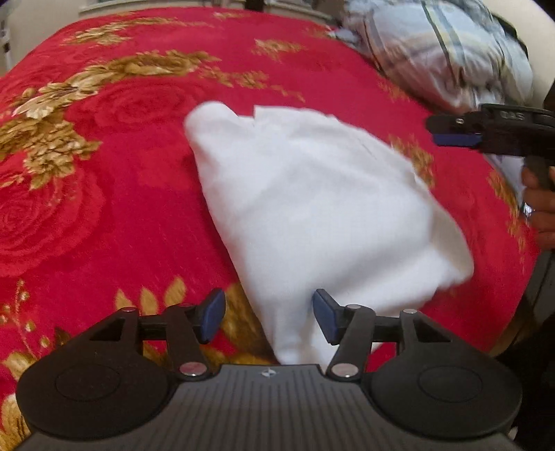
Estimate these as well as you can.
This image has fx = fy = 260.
- please estimate depth for the small white garment at pixel [312, 194]
A) 7.6 inches
B) 5.1 inches
- A) 7.6 inches
- Tell me how far into the scene the plaid quilt at pixel [444, 45] sits, measured from the camera.
A) 70.6 inches
B) 38.8 inches
C) 21.3 inches
D) 11.7 inches
- C) 21.3 inches
- Compare the depth of the point at [408, 92] and the point at [258, 51]; which is closer to the camera?
A) the point at [408, 92]
B) the point at [258, 51]
- B) the point at [258, 51]
- the depth at the point at [449, 307]?
A) 24.5 inches
B) 15.2 inches
C) 39.5 inches
D) 9.4 inches
- D) 9.4 inches
- How far away does the point at [136, 185] sit from the point where this was shot?
A) 16.1 inches
B) 8.9 inches
C) 4.9 inches
D) 2.7 inches
- B) 8.9 inches
